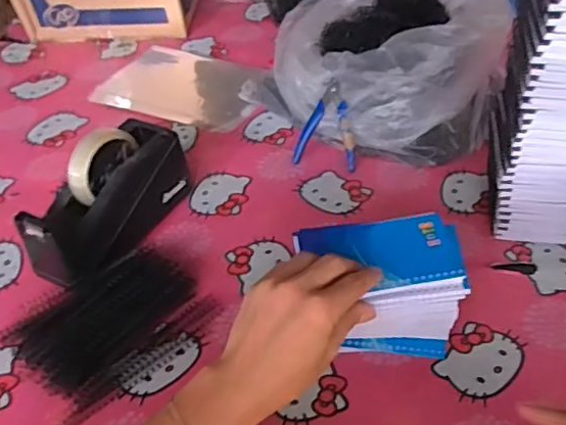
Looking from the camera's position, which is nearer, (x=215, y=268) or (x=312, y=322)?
(x=312, y=322)

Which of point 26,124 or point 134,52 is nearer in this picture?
point 26,124

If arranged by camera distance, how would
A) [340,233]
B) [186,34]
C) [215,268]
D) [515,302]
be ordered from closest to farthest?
[340,233], [515,302], [215,268], [186,34]

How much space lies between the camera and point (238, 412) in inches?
15.17

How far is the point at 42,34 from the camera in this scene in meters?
1.142

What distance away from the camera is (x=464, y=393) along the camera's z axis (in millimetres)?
519

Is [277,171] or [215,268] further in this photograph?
[277,171]

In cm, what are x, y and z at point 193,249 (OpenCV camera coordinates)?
(-10.3, 4.4, 68.3)

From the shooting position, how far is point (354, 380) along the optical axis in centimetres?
54.1

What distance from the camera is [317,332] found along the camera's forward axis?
39.1 cm

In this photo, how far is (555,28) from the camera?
0.478 m

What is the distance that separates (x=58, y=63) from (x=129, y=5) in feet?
0.534

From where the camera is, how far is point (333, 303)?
0.396 m

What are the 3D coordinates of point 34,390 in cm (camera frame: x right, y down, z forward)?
(-24.0, 17.4, 57.4)

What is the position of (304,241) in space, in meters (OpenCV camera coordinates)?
(0.020, 0.026, 0.507)

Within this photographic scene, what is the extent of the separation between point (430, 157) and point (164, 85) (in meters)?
0.491

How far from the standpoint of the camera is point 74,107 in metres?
0.958

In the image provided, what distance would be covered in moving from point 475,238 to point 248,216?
278 millimetres

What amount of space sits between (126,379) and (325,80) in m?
0.440

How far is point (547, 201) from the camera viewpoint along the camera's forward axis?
0.608 metres

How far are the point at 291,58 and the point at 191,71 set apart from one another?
13.79 inches

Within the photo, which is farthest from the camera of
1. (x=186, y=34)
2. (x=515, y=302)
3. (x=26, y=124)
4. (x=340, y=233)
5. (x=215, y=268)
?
(x=186, y=34)

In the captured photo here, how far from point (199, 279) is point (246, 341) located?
253 millimetres
